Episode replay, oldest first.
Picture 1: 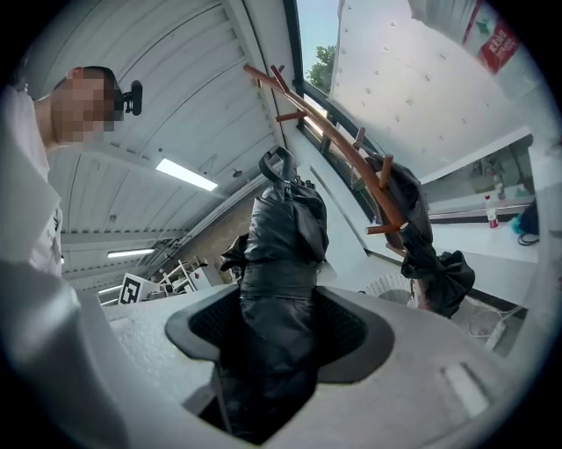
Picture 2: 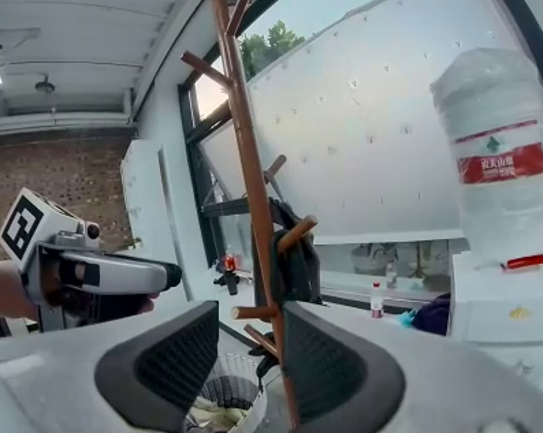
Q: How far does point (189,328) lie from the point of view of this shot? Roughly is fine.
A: 7 centimeters
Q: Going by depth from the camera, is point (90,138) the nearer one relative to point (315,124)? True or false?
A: False
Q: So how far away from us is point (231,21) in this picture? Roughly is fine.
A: 27 centimeters
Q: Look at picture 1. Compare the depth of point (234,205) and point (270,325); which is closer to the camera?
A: Point (270,325)
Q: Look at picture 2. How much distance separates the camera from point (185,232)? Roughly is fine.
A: 204 centimeters
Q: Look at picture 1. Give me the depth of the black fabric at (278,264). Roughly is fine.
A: 10 centimeters
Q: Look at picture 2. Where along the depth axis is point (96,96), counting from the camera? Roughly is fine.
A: 194 centimeters
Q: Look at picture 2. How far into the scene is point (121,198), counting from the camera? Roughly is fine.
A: 246 centimeters
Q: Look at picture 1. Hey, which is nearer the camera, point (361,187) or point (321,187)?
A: Point (361,187)
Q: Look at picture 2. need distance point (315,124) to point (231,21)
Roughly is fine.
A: 96 centimeters
